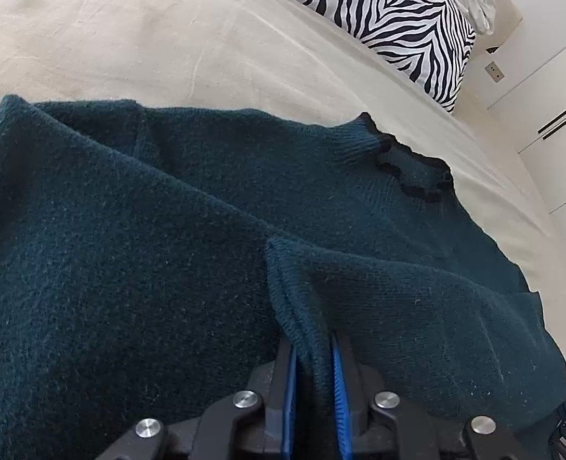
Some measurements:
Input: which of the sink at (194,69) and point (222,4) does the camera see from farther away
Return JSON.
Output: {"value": null}
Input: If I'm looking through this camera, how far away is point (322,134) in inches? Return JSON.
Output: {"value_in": 7.5}
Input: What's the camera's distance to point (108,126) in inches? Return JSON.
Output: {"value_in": 4.5}
